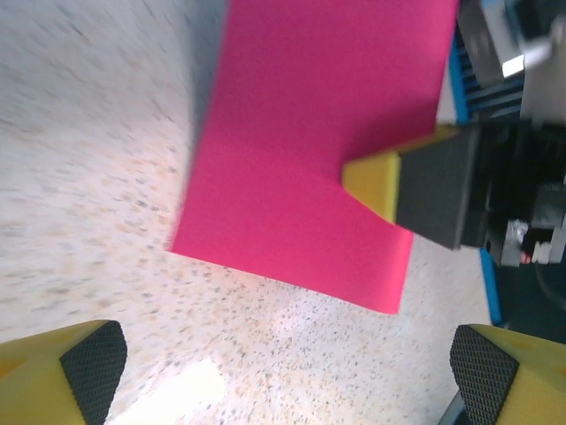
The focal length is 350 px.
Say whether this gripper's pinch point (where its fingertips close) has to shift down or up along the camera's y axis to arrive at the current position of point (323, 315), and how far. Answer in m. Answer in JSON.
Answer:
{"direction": "down", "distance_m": 0.053}

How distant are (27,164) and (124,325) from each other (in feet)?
0.309

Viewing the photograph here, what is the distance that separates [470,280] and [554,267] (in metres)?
0.154

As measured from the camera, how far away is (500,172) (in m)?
0.163

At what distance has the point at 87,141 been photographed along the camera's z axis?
17.9 cm

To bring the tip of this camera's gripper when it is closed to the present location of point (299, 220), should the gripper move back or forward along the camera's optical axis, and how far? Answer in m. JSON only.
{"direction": "forward", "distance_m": 0.112}

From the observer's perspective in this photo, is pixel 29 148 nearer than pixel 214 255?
Yes

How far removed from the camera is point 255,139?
20.1cm

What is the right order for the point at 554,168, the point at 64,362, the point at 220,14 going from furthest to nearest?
1. the point at 220,14
2. the point at 554,168
3. the point at 64,362

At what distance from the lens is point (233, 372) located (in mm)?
229

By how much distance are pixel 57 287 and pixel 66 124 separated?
0.082 metres

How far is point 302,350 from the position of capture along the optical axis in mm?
273

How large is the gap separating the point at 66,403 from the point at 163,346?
0.137m

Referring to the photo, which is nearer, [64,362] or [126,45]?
[64,362]

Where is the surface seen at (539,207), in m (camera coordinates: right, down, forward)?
(0.107, -0.002, 0.142)

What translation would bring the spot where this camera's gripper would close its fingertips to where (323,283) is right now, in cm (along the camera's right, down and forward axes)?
(2.3, 0.9, 11.5)

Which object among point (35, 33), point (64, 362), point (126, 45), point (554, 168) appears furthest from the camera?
point (126, 45)

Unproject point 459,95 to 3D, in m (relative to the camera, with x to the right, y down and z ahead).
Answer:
(0.282, -0.186, 0.545)

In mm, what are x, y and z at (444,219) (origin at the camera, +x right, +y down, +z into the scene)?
(78, 3, 166)

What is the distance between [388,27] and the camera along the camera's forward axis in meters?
0.179

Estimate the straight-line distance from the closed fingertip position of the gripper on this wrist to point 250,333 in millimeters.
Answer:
158

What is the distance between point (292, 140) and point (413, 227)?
82 millimetres

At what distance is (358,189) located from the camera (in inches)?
7.41

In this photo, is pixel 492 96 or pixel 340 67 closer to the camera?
pixel 340 67

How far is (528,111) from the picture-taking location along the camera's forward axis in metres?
0.172

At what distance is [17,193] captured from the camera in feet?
0.518
